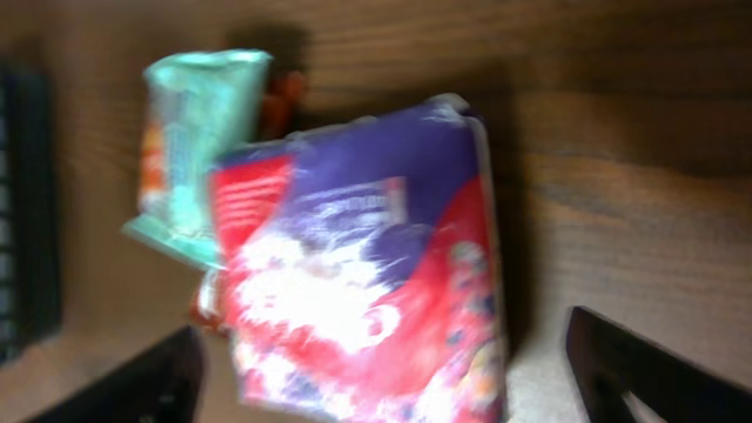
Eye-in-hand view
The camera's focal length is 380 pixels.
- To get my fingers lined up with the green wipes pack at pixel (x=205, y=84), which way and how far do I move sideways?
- It's 3.3 inches to the left.
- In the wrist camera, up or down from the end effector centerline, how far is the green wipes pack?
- Shift 2.0 inches up to line up.
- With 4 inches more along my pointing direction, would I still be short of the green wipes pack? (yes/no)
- Yes.
